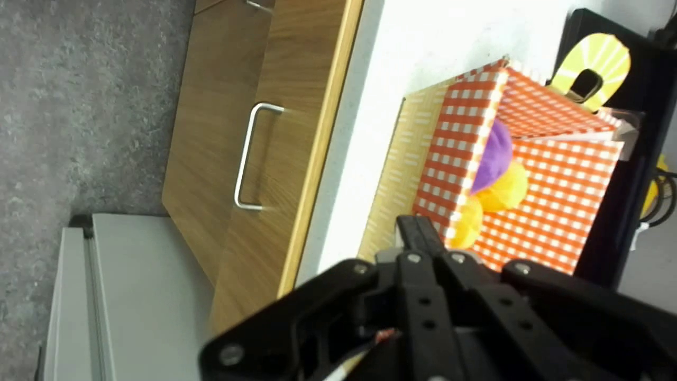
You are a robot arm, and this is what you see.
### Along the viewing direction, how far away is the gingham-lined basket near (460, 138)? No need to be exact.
25 centimeters

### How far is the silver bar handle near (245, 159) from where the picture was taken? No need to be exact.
38 centimeters

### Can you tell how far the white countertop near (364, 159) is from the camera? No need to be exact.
31 centimeters

